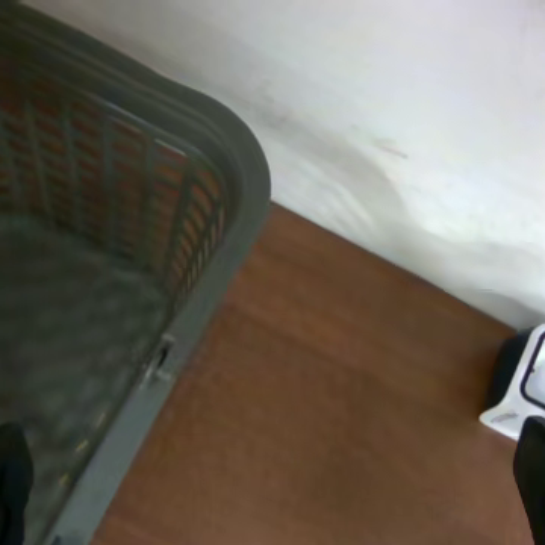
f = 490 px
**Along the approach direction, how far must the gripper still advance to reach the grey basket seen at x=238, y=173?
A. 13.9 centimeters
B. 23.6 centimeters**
B

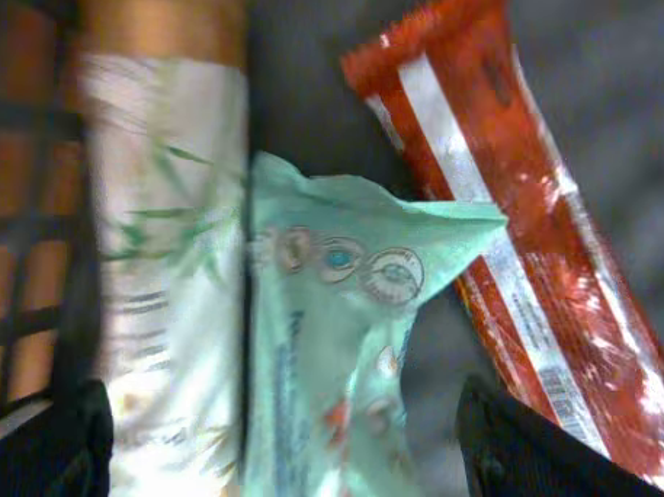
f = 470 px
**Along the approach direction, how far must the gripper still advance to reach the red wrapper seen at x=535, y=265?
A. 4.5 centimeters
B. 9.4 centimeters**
A

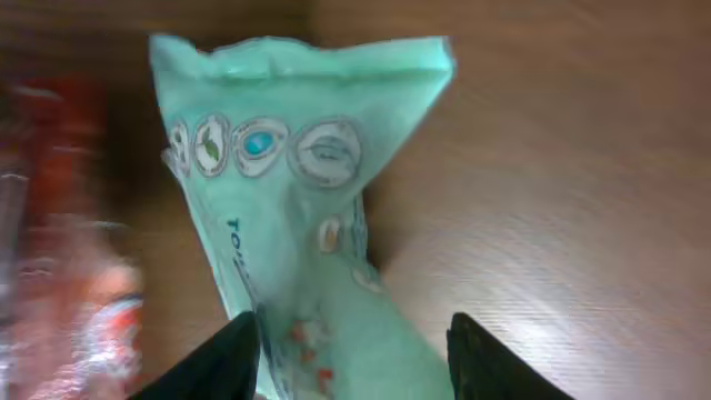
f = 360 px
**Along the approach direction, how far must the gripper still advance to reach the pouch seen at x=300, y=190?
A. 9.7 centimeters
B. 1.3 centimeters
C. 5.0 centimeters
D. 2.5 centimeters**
B

